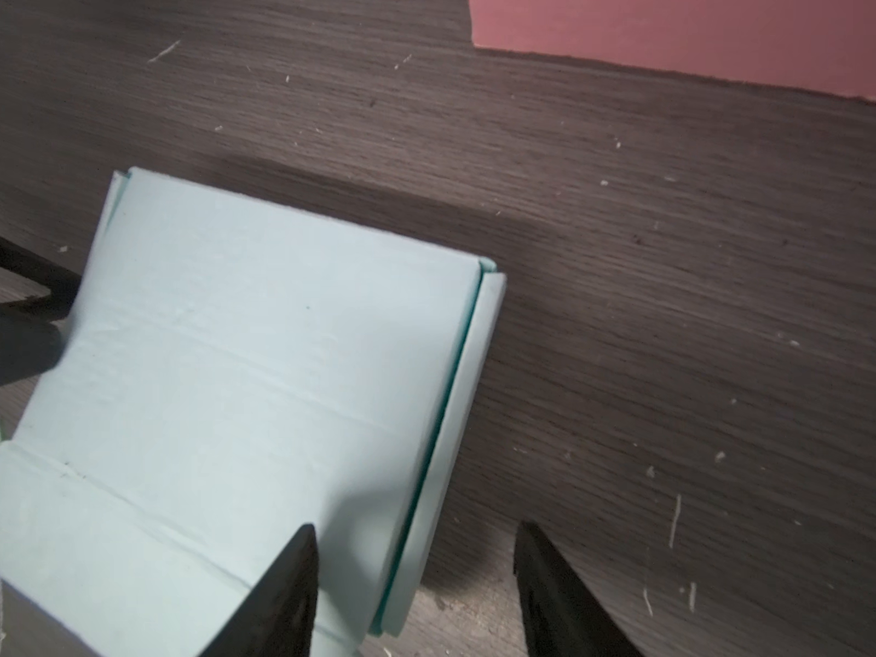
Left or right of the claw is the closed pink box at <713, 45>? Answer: It's right for the closed pink box at <713, 45>.
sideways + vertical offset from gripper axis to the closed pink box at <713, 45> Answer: You'd move 9.1 centimeters to the right and 11.2 centimeters up.
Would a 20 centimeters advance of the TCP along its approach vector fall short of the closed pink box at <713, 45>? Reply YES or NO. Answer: NO.
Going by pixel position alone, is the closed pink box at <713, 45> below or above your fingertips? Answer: The closed pink box at <713, 45> appears above the fingertips in the camera image.
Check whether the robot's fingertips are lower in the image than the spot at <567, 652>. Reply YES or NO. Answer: NO.
